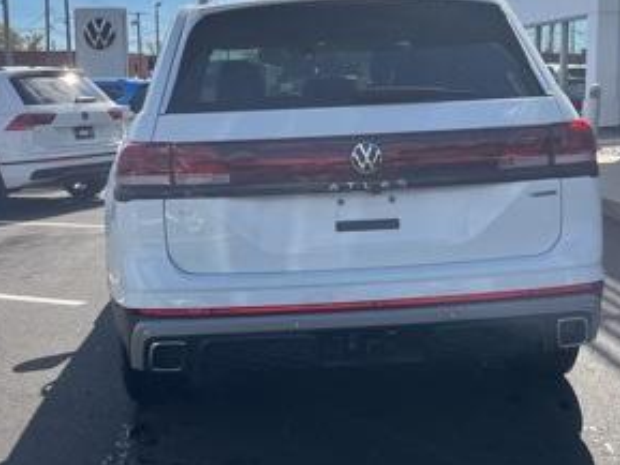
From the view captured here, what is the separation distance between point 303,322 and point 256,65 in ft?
3.84

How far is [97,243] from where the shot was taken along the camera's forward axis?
1089cm

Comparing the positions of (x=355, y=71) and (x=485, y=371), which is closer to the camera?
(x=355, y=71)

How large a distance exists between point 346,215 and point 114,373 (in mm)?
2336

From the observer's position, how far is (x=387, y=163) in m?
4.23

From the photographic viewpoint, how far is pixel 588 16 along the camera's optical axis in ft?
81.3

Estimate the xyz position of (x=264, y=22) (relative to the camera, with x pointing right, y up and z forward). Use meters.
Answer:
(-0.19, 0.89, 4.95)

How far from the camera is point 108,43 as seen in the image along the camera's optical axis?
1035 inches

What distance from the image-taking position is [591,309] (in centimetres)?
433

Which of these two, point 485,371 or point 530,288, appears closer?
point 530,288

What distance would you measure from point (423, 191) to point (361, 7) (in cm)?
107

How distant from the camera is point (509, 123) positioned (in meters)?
4.33

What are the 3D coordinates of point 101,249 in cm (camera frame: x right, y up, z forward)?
(-185, -15, 1040)

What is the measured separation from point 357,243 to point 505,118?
2.40 ft

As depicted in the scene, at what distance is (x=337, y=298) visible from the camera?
4.23 m

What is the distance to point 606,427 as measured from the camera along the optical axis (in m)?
5.03

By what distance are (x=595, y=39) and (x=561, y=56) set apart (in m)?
3.52

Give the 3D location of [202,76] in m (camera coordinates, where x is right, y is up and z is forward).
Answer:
(-0.44, 0.64, 4.76)

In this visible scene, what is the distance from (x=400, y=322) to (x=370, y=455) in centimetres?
78

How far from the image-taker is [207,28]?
489cm
